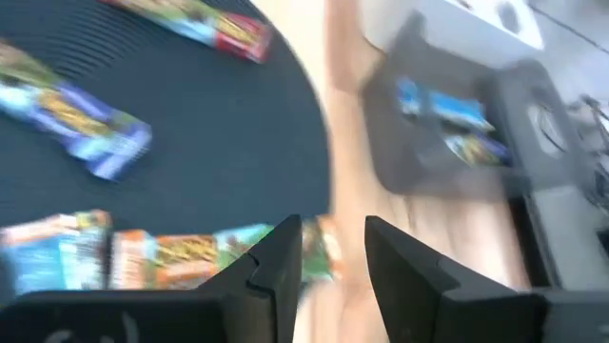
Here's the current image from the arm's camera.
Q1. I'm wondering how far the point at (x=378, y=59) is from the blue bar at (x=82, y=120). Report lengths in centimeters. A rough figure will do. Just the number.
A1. 28

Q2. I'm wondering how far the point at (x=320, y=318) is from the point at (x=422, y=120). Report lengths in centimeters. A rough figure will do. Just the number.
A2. 16

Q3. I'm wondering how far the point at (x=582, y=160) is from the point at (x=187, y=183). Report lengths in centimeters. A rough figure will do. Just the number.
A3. 35

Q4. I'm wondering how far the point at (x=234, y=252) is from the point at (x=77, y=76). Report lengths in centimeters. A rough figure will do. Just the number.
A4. 15

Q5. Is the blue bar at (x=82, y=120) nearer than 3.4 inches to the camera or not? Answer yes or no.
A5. no

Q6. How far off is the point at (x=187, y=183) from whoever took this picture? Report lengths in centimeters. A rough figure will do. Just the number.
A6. 20

